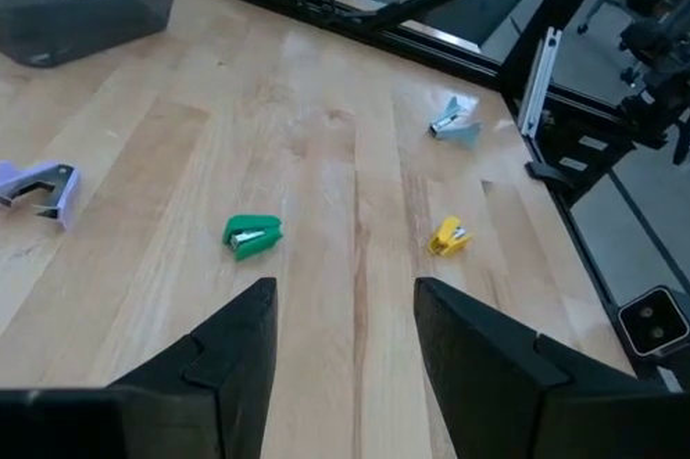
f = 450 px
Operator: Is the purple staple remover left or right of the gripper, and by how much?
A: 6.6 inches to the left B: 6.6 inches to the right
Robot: A: 6.6 inches to the left
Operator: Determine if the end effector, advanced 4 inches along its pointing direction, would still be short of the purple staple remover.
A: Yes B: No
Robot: A: Yes
